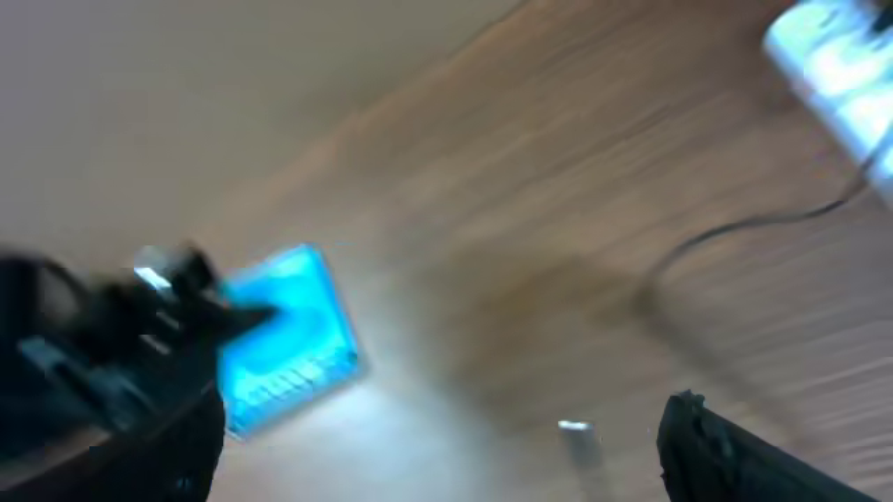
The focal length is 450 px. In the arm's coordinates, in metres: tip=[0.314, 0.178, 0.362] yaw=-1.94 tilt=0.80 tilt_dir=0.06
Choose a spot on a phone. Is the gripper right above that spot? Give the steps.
Phone: at (286, 342)
Where the gripper would land: (599, 390)
Offset right in the image ≈ -0.128 m
Offset up in the image ≈ 0.026 m
Image right, in the arm's axes = (cos(yaw), sin(yaw)) = (cos(-1.94), sin(-1.94)) = (-0.361, -0.933)
Image up, in the arm's axes = (-sin(yaw), cos(yaw)) = (0.933, -0.361)
Move = offset right × image right + offset up × image up = -0.128 × (-0.361, -0.933) + 0.026 × (0.933, -0.361) = (0.070, 0.110) m
Goal = tip + move = (0.314, 0.178) + (0.070, 0.110) = (0.384, 0.288) m
Distance to move = √(0.070² + 0.110²) = 0.130 m
Lined up (within 0.02 m)? 0.130 ≥ 0.02, so no
